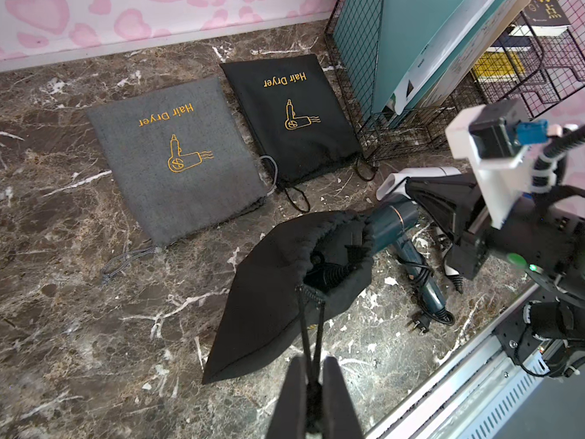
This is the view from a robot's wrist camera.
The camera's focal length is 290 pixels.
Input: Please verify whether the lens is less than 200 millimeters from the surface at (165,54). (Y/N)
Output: N
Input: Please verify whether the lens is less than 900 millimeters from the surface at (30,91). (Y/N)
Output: Y
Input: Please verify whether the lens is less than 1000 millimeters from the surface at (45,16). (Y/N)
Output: Y
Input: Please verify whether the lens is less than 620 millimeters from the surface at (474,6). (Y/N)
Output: Y
